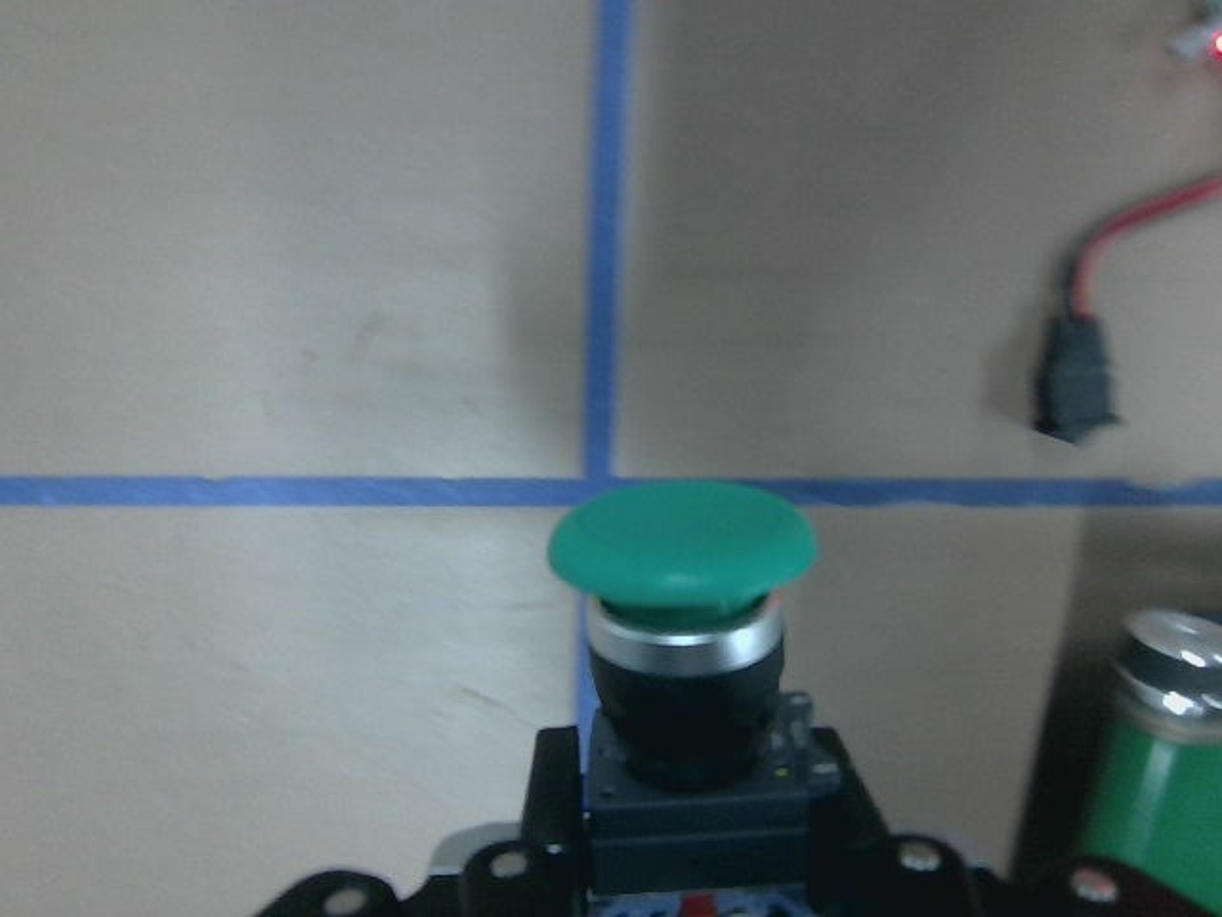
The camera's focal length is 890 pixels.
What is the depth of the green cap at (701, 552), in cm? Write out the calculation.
Real size ≈ 4.2 cm
Edge pixels: (550, 564), (815, 544)
Size in pixels = √((815 - 550)² + (564 - 544)²) = 266 px
Depth = focal length × real size / size in pixels = 890 × 4.2 / 266 = 14.1 cm
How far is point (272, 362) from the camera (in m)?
0.278
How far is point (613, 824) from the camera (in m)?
0.129
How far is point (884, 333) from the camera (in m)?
0.283
